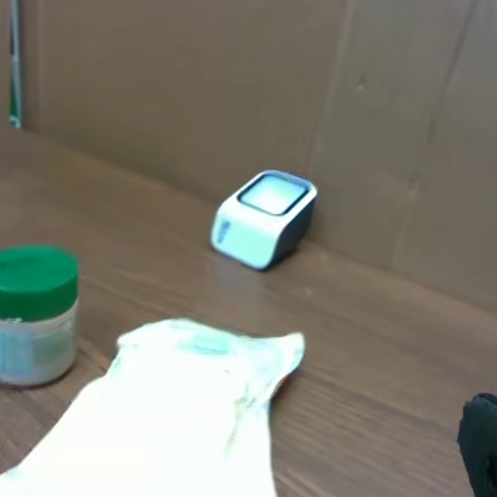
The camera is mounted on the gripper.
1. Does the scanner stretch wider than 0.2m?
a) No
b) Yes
a
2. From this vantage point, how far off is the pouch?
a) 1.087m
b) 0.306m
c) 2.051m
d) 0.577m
b
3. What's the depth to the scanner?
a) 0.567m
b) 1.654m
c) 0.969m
a
